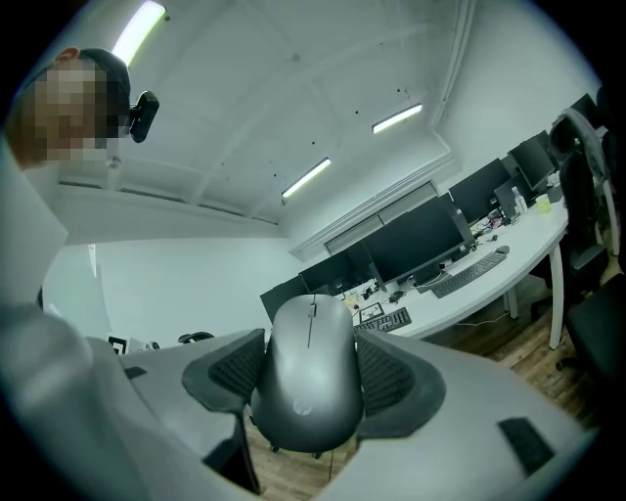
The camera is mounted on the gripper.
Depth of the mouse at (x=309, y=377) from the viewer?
About 67 millimetres.

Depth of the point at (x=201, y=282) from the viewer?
About 1829 millimetres.

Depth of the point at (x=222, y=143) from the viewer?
About 1779 millimetres.

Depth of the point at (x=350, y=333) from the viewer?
About 94 millimetres.

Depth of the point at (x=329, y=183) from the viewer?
About 3908 millimetres.

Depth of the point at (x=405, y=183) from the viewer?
About 3112 millimetres.

